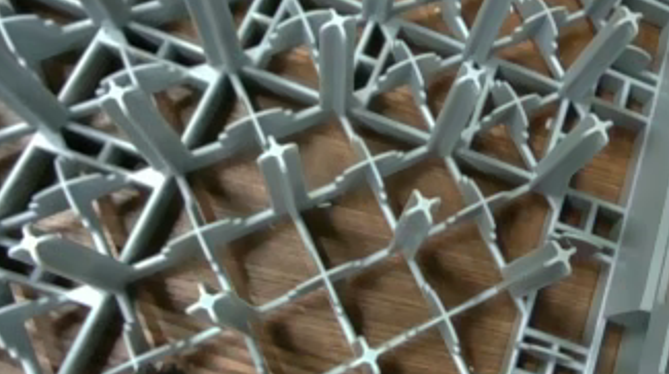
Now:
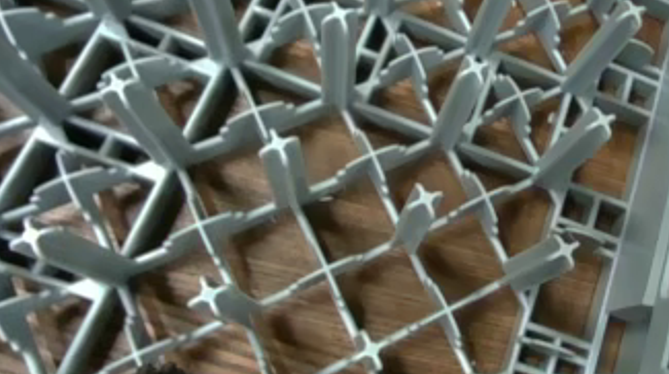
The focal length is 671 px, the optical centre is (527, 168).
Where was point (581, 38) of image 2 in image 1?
[578, 44]
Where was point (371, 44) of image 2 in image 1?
[369, 50]
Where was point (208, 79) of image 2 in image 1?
[207, 85]
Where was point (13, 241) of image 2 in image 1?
[12, 248]
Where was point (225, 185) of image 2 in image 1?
[223, 192]
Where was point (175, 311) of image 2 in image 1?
[174, 317]
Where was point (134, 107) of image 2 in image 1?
[133, 114]
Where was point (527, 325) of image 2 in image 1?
[525, 331]
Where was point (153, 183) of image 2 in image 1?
[151, 190]
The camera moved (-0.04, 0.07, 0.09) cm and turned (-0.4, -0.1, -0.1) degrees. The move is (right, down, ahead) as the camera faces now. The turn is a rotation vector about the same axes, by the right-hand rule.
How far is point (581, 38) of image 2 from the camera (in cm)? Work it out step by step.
Match in image 1: (578, 44)
Lens distortion: small
Corrected for the turn = (578, 44) rotated by (0.4, 0.1, 0.1) degrees = (579, 39)
Shift in x = 579 − 581 = -2 px, too small to triangulate
Depth ≈ 36.0 cm
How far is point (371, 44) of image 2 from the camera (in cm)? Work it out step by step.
Match in image 1: (369, 50)
Lens distortion: small
Corrected for the turn = (369, 50) rotated by (0.4, 0.1, 0.1) degrees = (370, 45)
Shift in x = 370 − 371 = -1 px, too small to triangulate
Depth ≈ 32.8 cm
